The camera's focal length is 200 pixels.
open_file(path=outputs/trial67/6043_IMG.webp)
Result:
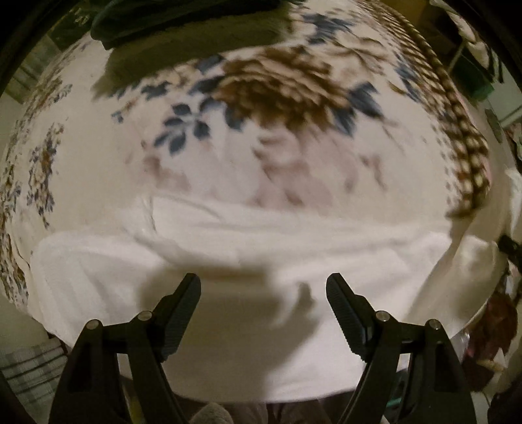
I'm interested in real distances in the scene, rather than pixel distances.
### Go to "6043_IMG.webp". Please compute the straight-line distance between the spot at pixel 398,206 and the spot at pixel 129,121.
0.351 metres

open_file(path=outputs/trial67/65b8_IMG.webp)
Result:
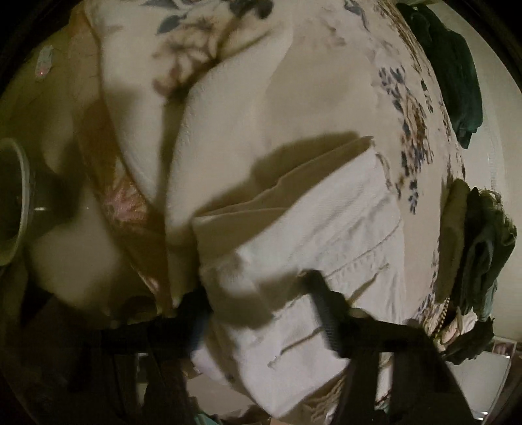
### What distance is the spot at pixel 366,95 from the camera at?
0.126 metres

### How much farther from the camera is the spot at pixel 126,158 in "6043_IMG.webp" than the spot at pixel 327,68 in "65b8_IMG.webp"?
0.088 metres

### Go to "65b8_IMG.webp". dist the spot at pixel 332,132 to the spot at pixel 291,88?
0.038 metres

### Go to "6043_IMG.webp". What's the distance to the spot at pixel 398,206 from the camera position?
0.191 metres

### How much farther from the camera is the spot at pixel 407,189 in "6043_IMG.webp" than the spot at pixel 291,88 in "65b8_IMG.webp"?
0.092 metres

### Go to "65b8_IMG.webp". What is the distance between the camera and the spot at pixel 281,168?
0.107 metres

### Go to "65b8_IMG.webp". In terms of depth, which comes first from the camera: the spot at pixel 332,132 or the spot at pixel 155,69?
the spot at pixel 155,69

